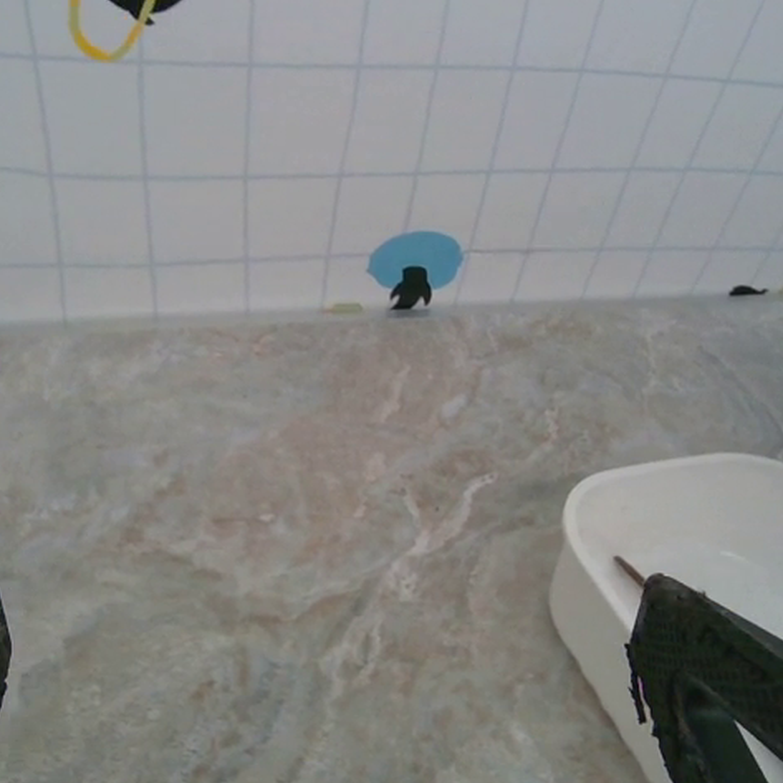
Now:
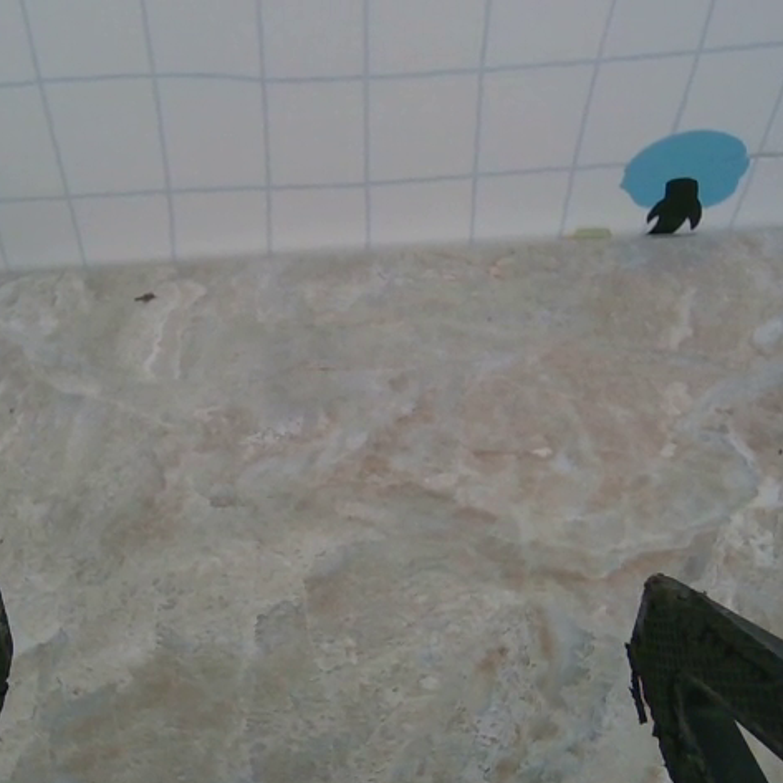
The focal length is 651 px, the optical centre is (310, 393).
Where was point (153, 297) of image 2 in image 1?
out of view
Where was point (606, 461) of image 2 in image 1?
[313, 522]
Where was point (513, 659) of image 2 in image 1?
[218, 689]
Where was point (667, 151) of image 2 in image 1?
[401, 246]
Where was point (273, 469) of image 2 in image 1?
[46, 543]
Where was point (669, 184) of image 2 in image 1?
[405, 271]
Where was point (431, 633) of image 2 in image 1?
[159, 675]
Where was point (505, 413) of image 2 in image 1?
[244, 483]
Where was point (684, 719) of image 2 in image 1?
on the gripper
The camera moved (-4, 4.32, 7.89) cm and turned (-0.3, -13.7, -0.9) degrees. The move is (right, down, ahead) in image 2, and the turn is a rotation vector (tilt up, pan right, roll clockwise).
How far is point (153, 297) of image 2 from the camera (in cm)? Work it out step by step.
Match in image 1: out of view, so can't triangulate
Depth by eye ≈ 42.5 cm
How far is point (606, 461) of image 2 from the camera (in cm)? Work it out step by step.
Match in image 1: (313, 522)
Lens distortion: small
With the camera's turn undone = (313, 522) rotated by (0.3, 13.7, 0.9) degrees = (470, 524)
Parallax in x = 470 - 606 = -136 px
Pixels from centre = 470 - 310 = 160 px
Depth = (focal length · move right - pixels from centre · move ahead) / parallax = (651 · (-4) - 160 · 7.89) / (-136) = (-2604 - 1262.4) / (-136) = -3866.4 / (-136) = 28.4 cm
